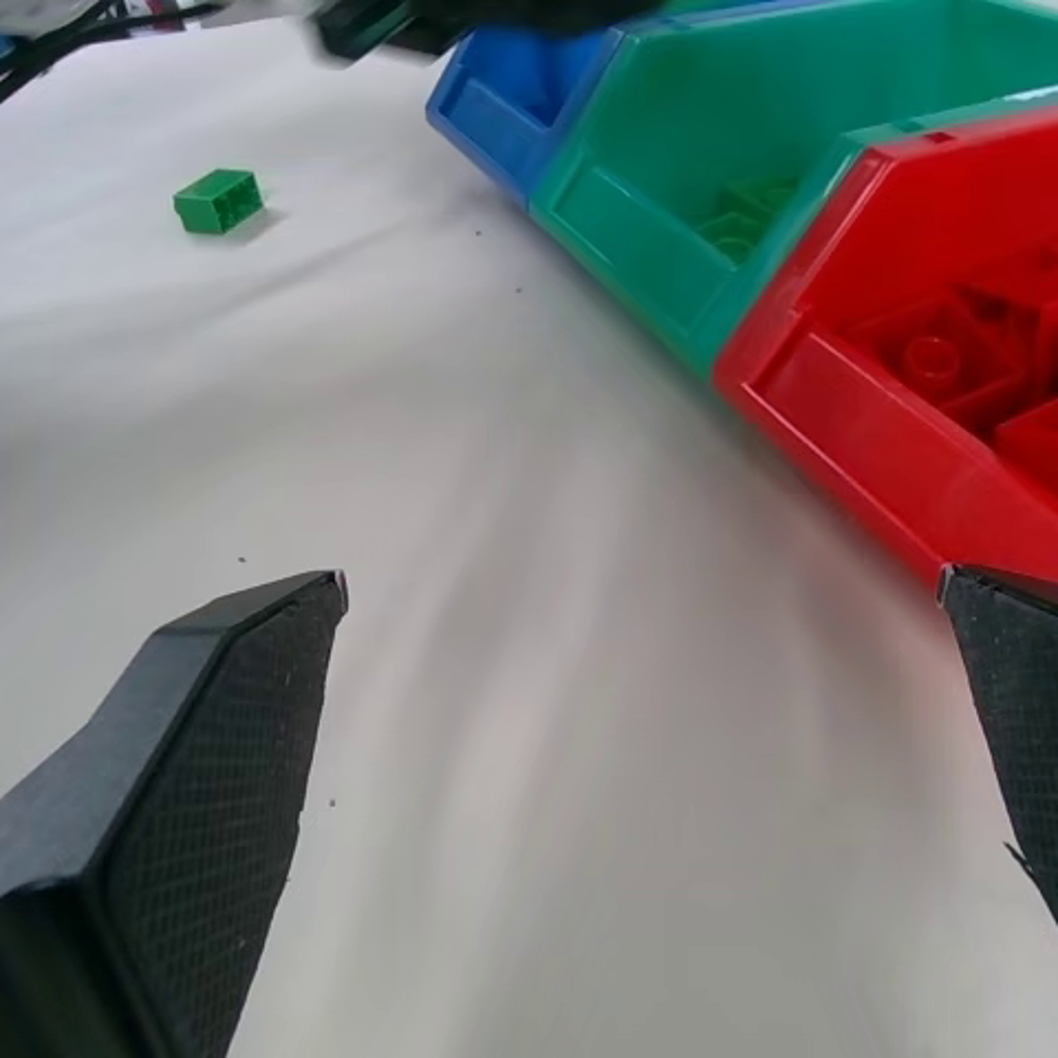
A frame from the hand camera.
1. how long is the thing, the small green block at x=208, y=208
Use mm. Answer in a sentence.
The maximum extent of the small green block at x=208, y=208 is roughly 36 millimetres.
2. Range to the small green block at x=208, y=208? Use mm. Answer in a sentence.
From the viewpoint of this photo, the small green block at x=208, y=208 is 352 millimetres away.
